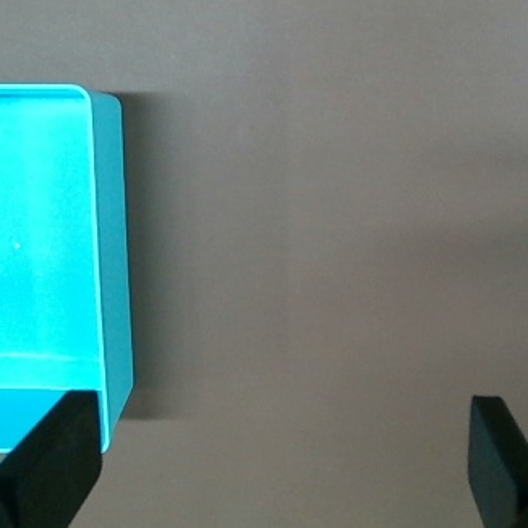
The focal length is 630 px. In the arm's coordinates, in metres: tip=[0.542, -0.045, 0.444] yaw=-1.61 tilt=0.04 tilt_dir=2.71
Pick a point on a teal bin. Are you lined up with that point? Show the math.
Teal bin: pixel (109, 255)
Going straight down, the gripper lands at: (322, 202)
Gap right in the picture ≈ -0.190 m
Gap up in the picture ≈ -0.035 m
Picture right, in the arm's axes = (cos(yaw), sin(yaw)) = (cos(-1.61), sin(-1.61)) = (-0.039, -0.999)
Picture up, in the arm's axes = (-sin(yaw), cos(yaw)) = (0.999, -0.039)
Move = gap right × picture right + gap up × picture up = -0.190 × (-0.039, -0.999) + (-0.035) × (0.999, -0.039) = (-0.028, 0.191) m
New position = tip + move = (0.542, -0.045) + (-0.028, 0.191) = (0.514, 0.146) m
Distance to move = √((-0.028)² + 0.191²) = 0.193 m
Lined up (within 0.02 m)? 0.193 ≥ 0.02, so no
